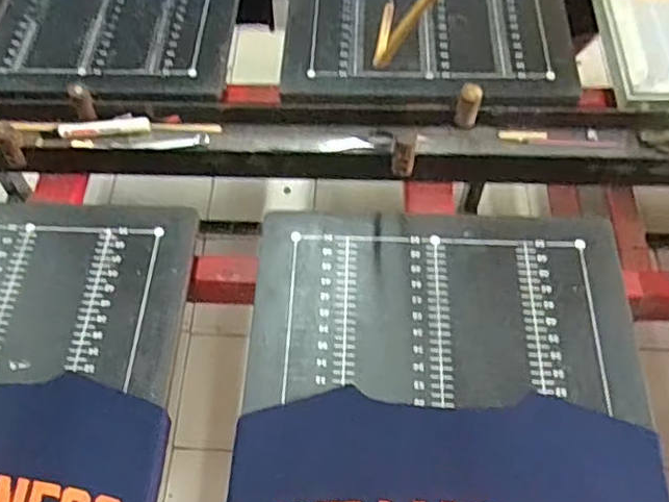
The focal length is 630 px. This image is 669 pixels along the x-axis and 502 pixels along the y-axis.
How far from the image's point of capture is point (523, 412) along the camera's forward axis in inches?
24.70

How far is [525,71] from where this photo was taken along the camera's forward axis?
36.63 inches

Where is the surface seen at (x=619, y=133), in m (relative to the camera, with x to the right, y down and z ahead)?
(0.357, -0.143, 0.853)

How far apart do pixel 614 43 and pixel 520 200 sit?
0.941ft

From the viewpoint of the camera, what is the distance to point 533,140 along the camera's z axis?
2.746 feet

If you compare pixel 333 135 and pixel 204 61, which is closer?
pixel 333 135

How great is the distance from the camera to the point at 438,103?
86.6cm

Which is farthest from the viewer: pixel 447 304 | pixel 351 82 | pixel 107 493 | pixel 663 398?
pixel 663 398

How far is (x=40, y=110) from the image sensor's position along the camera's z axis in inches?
35.27

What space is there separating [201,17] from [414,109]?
15.12 inches

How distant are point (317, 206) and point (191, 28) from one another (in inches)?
15.83

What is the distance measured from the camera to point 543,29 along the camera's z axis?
3.213 ft

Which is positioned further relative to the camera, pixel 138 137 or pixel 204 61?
pixel 204 61

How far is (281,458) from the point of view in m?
0.59

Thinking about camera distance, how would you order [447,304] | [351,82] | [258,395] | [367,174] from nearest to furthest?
[258,395] < [447,304] < [367,174] < [351,82]

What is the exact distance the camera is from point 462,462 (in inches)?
23.36

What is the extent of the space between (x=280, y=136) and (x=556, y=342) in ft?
1.38

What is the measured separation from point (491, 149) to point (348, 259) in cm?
24.7

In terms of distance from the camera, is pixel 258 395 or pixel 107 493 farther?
pixel 258 395

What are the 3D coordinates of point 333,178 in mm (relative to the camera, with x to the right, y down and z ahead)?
(-4, -87, 805)

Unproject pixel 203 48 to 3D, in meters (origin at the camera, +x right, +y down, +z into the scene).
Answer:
(-0.197, -0.295, 0.958)

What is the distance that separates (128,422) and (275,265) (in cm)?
24.1

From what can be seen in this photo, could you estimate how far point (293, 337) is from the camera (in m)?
0.67
